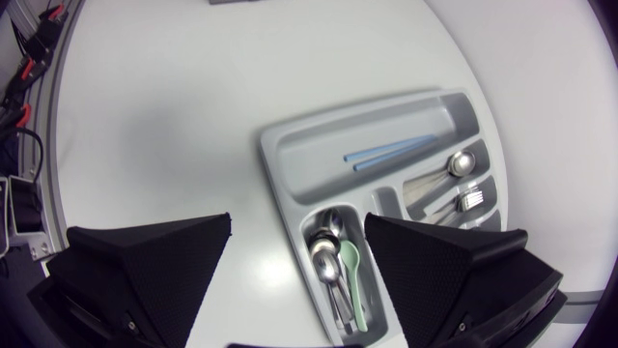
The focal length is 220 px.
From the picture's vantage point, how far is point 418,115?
0.31 m

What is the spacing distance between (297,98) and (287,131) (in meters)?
0.07

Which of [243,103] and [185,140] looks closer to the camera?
[185,140]

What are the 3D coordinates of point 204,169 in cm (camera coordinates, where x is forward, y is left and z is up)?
(21.8, 10.2, -0.7)

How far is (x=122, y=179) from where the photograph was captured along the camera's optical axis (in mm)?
189

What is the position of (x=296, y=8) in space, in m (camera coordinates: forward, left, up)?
(0.297, 0.005, 0.255)

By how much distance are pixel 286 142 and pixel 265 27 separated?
0.601ft

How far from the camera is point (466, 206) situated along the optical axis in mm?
298

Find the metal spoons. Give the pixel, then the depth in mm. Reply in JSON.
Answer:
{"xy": [326, 246], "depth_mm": 214}

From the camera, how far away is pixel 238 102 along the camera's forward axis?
0.24 metres

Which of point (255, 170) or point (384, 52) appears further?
point (384, 52)

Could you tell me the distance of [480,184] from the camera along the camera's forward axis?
0.29 metres

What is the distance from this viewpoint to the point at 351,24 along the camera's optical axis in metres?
0.32

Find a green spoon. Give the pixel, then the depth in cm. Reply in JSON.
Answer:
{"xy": [350, 266], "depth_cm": 22.5}

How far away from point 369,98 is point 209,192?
0.24 meters

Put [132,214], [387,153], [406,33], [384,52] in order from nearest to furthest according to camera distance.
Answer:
1. [132,214]
2. [387,153]
3. [384,52]
4. [406,33]

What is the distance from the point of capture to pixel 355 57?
302mm

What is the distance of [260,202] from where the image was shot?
22.7 centimetres

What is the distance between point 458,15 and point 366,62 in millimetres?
428
